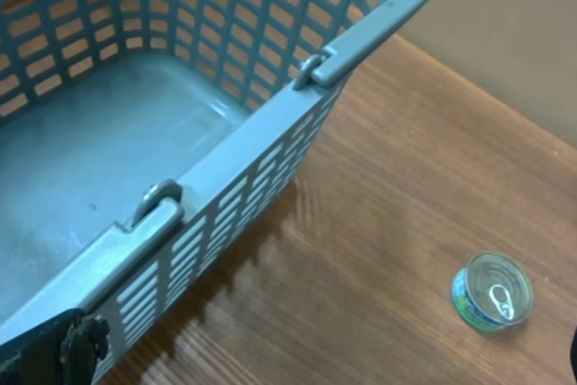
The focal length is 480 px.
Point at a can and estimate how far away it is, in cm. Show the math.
Position in the image: (492, 291)
Edges: (452, 292), (532, 292)
Size in the image = 532 - 452 = 80 px
Actual size ≈ 8.1 cm
Depth = focal length × actual size / size in the image = 480 × 8.1 / 80 = 48.6 cm
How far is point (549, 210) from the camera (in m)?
0.602
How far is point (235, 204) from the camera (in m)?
0.310
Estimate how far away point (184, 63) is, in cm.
52.0
